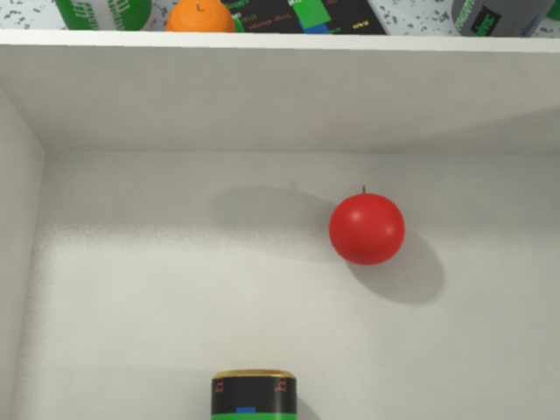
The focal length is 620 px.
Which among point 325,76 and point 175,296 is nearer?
point 325,76

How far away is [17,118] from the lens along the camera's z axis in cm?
50.9

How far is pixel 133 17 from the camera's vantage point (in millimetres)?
585

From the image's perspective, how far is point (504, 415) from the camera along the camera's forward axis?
0.511 metres

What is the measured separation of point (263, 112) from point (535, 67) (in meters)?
0.213

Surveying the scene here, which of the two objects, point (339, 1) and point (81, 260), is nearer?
point (81, 260)

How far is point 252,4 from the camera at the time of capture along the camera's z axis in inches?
24.91

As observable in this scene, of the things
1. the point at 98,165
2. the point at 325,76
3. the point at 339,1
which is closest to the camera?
the point at 325,76

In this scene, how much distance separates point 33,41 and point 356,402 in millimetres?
371

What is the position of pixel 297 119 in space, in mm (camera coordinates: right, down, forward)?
(15, -77, 526)

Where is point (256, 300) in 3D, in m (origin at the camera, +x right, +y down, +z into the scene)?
(-0.020, 0.079, 0.536)

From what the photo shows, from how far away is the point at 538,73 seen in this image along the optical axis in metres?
0.463

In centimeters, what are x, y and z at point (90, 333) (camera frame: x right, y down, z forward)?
(-16.0, 10.5, 52.0)

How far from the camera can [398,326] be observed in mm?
533

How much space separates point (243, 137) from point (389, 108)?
13.4 cm

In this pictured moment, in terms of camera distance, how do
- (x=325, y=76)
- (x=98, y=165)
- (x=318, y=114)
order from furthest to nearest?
(x=98, y=165)
(x=318, y=114)
(x=325, y=76)

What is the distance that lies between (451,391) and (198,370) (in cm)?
21.2

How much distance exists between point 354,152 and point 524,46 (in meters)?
0.191

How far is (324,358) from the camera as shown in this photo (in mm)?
521

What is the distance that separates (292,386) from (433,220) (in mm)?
208

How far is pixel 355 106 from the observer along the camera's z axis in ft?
1.662

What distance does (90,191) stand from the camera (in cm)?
56.6
